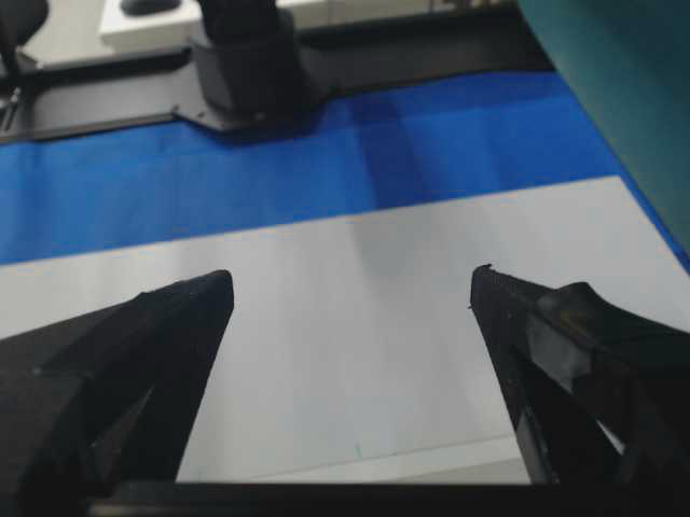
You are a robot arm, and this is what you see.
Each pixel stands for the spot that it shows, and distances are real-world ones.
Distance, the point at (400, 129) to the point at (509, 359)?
Around 669 mm
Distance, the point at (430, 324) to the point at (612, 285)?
Around 131 mm
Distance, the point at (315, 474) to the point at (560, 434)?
Around 297 mm
